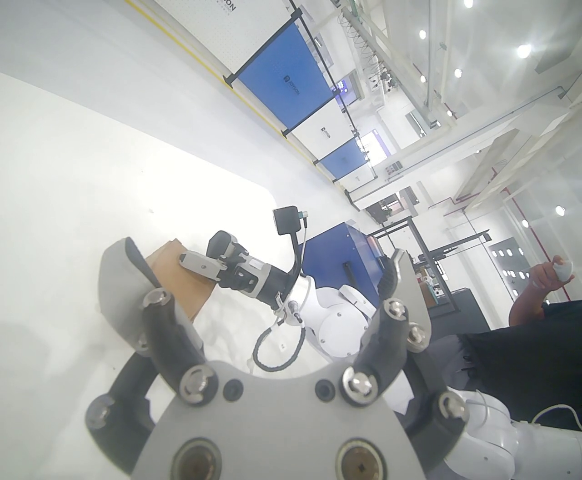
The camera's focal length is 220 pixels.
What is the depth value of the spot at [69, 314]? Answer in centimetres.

22.0 cm

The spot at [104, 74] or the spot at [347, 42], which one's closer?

the spot at [104, 74]

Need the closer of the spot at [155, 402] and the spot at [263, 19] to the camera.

the spot at [155, 402]

